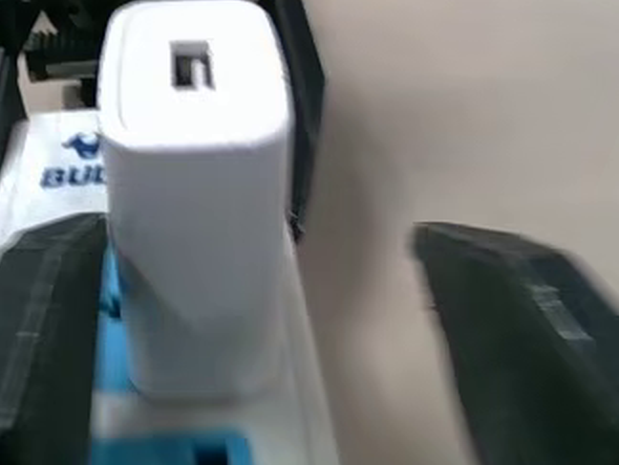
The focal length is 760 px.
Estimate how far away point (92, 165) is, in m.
0.152
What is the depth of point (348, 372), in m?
0.157
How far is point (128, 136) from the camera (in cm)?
9.7
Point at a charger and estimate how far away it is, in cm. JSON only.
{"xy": [186, 163], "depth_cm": 9.6}
